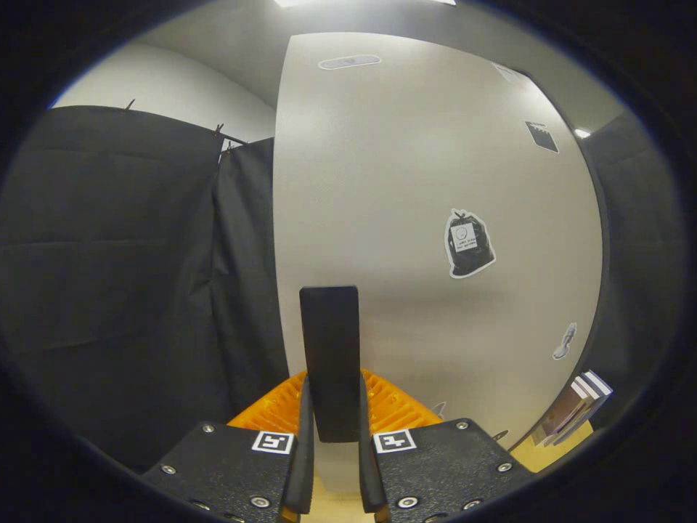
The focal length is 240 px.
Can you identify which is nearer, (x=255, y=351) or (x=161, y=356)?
(x=161, y=356)

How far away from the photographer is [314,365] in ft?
0.416

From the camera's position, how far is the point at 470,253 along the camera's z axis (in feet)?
0.501

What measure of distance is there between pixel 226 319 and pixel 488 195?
108.4 cm

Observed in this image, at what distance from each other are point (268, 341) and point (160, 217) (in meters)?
0.762

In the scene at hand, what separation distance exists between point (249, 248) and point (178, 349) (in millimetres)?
605

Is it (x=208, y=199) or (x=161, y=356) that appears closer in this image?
(x=161, y=356)

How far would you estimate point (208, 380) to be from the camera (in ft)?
2.684

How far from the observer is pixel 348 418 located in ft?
0.409

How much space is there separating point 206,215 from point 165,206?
0.238 m

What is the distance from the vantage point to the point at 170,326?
0.731 meters

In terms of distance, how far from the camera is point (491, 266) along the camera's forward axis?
0.151 meters

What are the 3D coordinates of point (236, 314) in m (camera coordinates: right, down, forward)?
(-0.501, 0.267, 0.958)

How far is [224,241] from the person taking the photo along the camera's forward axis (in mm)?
988

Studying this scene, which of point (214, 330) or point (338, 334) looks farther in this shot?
point (214, 330)

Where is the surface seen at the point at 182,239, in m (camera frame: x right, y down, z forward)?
(-0.708, -0.118, 0.840)

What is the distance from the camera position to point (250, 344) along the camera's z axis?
942 millimetres

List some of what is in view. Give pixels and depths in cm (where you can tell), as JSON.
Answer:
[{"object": "black vertical handle", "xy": [329, 327], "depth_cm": 12.7}, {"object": "pale grey cabinet door", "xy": [421, 168]}]
